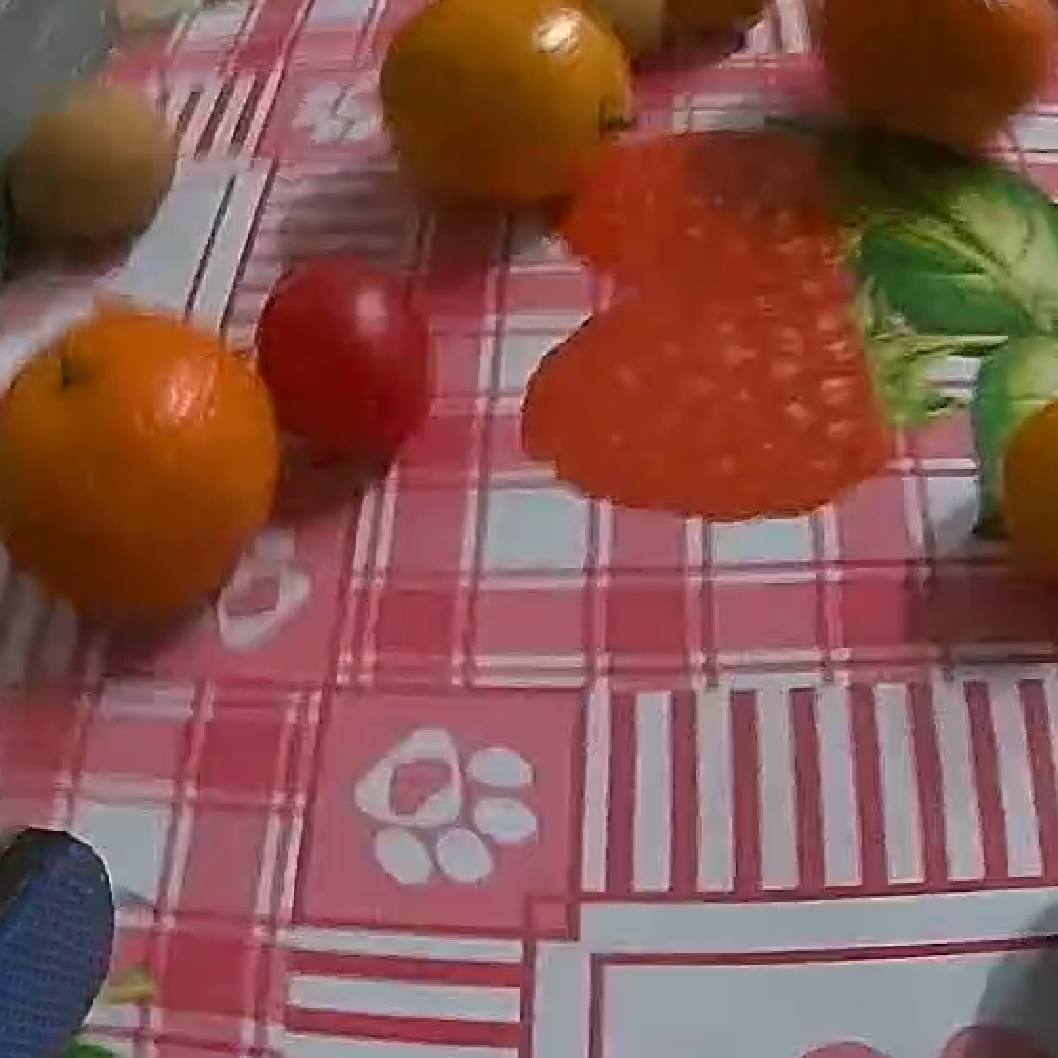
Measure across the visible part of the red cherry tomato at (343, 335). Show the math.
Physical span ≈ 2.4 cm
Opposite edges: (343, 260), (343, 454)
Span in pixels = 454 − 260 = 194 px
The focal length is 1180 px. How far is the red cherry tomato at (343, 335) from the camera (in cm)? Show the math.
Depth = focal length × physical span ÷ span in pixels = 1180 × 2.4 ÷ 194 = 14.6 cm
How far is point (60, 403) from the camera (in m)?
0.12
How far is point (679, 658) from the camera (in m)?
0.13
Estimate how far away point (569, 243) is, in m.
0.17
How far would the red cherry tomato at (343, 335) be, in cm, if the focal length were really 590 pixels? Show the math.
Depth = focal length × physical span ÷ span in pixels = 590 × 2.4 ÷ 194 = 7.3 cm
